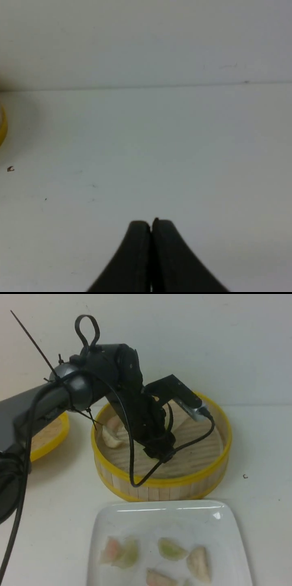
(1) Could you tell me how far apart the spot at pixel (285, 226) and the spot at pixel (57, 202) really are?
Solution: 21.3cm
(2) distance from camera to the spot at pixel (57, 202)?
Solution: 36.2cm
(3) How far is the spot at pixel (150, 174) from where the picture was taken?
Solution: 39.5cm
(4) Looking at this photo, is the spot at pixel (101, 184) farther from the camera than the spot at pixel (208, 255)?
Solution: yes
(5) So how far away from us is the spot at pixel (285, 226) in this picture?
Solution: 32.5cm
